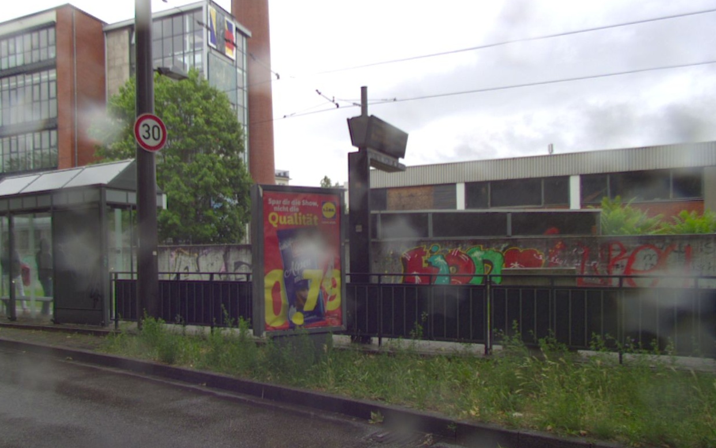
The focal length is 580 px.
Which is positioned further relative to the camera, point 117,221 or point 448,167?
point 448,167

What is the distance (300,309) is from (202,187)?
24.4 metres

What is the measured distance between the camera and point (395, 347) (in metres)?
7.78

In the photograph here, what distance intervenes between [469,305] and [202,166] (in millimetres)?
25930

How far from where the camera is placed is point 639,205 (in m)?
22.0

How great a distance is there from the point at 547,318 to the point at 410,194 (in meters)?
17.5

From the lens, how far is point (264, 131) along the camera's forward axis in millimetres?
7258

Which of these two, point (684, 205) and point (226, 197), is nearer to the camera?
point (684, 205)

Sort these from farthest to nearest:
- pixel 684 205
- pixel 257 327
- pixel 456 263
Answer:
pixel 684 205 > pixel 456 263 > pixel 257 327

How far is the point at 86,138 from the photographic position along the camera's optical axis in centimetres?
3723

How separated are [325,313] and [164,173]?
97.6ft

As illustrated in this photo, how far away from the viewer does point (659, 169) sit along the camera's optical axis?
21.9 m

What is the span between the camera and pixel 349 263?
26.1 ft

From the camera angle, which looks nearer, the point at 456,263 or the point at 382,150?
the point at 382,150

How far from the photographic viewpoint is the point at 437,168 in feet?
79.4

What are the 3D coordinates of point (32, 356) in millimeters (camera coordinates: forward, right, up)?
(8959, -5488, -2159)

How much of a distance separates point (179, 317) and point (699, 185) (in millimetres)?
21481

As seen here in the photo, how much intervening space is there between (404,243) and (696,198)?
10797 mm

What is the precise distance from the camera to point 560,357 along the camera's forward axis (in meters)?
7.12

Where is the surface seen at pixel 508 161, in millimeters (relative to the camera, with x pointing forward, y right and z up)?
(23395, 5646, 2285)

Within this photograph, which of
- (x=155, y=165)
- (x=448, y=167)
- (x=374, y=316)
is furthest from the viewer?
(x=155, y=165)

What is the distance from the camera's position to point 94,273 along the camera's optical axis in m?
9.95

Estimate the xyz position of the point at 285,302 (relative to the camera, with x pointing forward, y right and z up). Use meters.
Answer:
(7.12, -0.91, -0.95)
